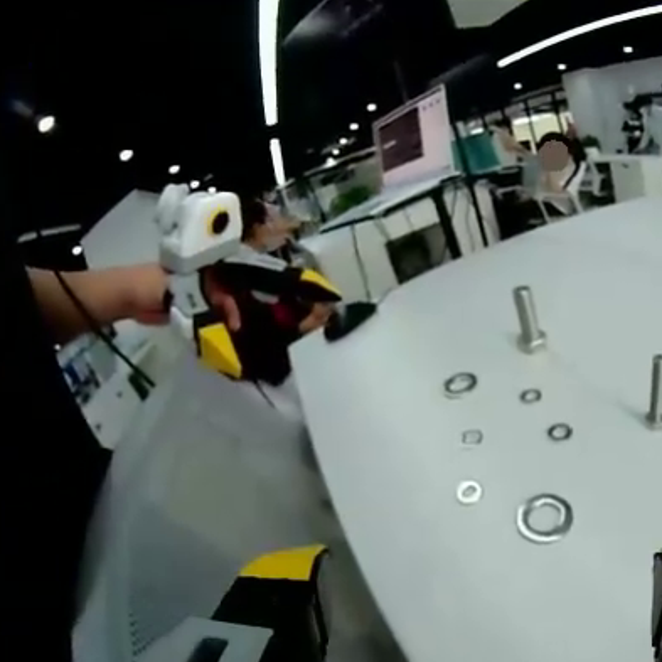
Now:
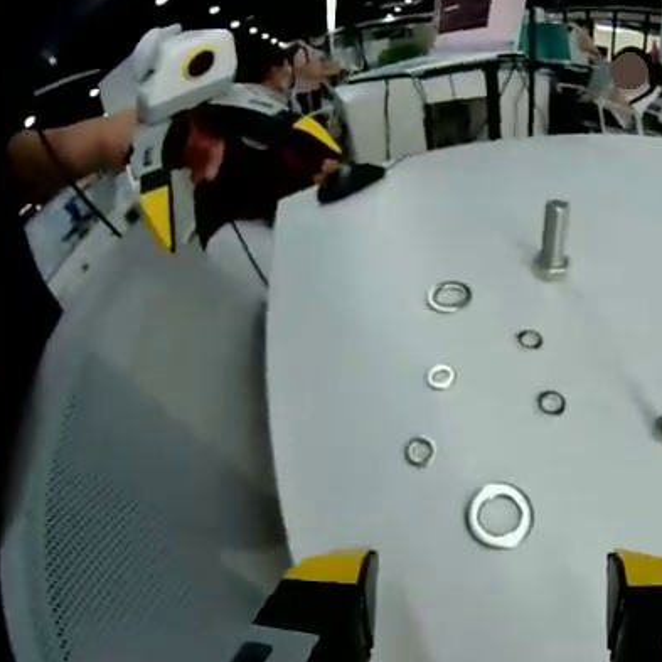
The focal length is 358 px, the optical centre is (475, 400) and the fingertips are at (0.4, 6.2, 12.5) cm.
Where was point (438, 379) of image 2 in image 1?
[468, 441]
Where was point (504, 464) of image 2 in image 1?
[538, 482]
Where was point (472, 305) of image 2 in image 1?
[478, 386]
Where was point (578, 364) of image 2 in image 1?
[575, 401]
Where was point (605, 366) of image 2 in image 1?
[594, 395]
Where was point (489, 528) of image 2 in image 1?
[538, 530]
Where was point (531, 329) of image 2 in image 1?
[530, 388]
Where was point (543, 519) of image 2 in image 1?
[580, 512]
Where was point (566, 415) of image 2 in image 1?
[574, 436]
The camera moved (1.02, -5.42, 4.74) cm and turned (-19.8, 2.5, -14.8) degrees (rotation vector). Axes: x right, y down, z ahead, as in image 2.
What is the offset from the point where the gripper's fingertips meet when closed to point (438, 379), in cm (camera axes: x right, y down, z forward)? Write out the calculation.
In image 1: (468, 441)
Lens distortion: small
With the camera's turn undone = (468, 441) rotated by (19.8, -2.5, 14.8) degrees = (458, 312)
Shift in y = 312 - 379 = -67 px
Pixels from centre = 312 - 400 = -88 px
Depth = (focal length * move down - pixels from centre * move ahead) / shift = (358 * (-5.42) - (-88) * 4.74) / (-67) = (-1940.36 - (-417.12)) / (-67) = -1523.24 / (-67) = 22.7 cm
Right of the camera = (x - centre x) * depth / focal length = (438 - 475) * 22.7 / 358 = -2.3 cm
Down from the camera = (y - centre y) * depth / focal length = (379 - 400) * 22.7 / 358 = -1.3 cm
From the fingertips = (right, down, depth) - fingertips = (-2.3, -1.3, 22.7) - (0.4, 6.2, 12.5) = (-2.7, -7.5, 10.2) cm
Between the fingers? no
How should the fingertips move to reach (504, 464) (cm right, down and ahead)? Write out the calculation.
In image 1: (538, 482)
Lens distortion: small
With the camera's turn undone = (538, 482) rotated by (19.8, -2.5, 14.8) degrees = (514, 369)
Shift in y = 369 - 464 = -95 px
Pixels from centre = 369 - 400 = -31 px
Depth = (focal length * move down - pixels from centre * move ahead) / shift = (358 * (-5.42) - (-31) * 4.74) / (-95) = (-1940.36 - (-146.94)) / (-95) = -1793.42 / (-95) = 18.9 cm
Right of the camera = (x - centre x) * depth / focal length = (504 - 475) * 18.9 / 358 = 1.5 cm
Down from the camera = (y - centre y) * depth / focal length = (464 - 400) * 18.9 / 358 = 3.4 cm
From the fingertips = (right, down, depth) - fingertips = (1.5, 3.4, 18.9) - (0.4, 6.2, 12.5) = (1.1, -2.8, 6.4) cm
Between the fingers? no
